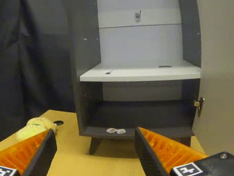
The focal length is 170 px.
| distant one of the surface at (39, 7), the tall dark grey cabinet near (81, 22) | The surface at (39, 7). |
| camera-to-white shelf near (142, 72) distance | 457 mm. |
| camera-to-surface at (85, 96) distance | 472 mm. |
| the surface at (46, 94) range from camera | 1031 mm. |
| the white shelf near (142, 72) to the tall dark grey cabinet near (81, 22) straight line | 242 mm. |
| the surface at (202, 120) depth | 378 mm. |
| the surface at (39, 7) to the surface at (202, 120) dist | 1172 mm. |
| farther from camera (the surface at (140, 33) vs the surface at (70, 104)) | The surface at (70, 104). |
